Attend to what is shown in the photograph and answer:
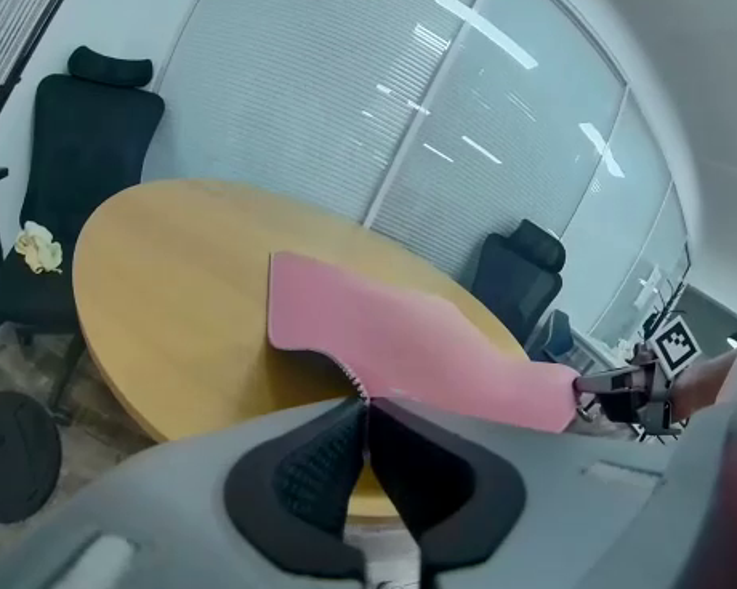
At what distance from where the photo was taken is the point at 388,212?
1.042 m

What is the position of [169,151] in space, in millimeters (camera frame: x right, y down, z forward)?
(-856, -611, 754)

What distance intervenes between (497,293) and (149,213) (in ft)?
4.438

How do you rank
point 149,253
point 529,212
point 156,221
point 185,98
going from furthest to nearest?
point 529,212
point 185,98
point 156,221
point 149,253

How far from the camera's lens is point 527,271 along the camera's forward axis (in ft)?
3.825

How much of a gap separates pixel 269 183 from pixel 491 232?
108.4cm

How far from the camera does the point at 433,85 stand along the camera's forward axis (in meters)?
0.789

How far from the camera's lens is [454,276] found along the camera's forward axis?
1.252 meters

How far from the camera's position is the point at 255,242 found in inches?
15.33

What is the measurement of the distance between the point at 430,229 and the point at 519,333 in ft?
2.586

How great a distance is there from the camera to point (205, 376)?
15.9 centimetres

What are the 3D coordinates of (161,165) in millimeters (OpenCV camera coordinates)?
(-910, -560, 774)

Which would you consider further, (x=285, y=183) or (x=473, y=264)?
(x=473, y=264)

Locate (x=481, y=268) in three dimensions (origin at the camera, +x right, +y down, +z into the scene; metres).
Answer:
(0.565, -0.129, 1.148)

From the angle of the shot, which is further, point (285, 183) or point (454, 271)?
point (454, 271)

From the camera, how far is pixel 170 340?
0.164 m

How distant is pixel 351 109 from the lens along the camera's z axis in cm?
81.4

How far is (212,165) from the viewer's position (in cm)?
82.8

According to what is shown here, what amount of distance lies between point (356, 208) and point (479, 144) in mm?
640

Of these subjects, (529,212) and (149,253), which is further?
(529,212)

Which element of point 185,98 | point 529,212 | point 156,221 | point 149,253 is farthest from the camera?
point 529,212

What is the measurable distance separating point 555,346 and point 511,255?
0.778 m

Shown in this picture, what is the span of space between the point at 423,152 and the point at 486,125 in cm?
33.5
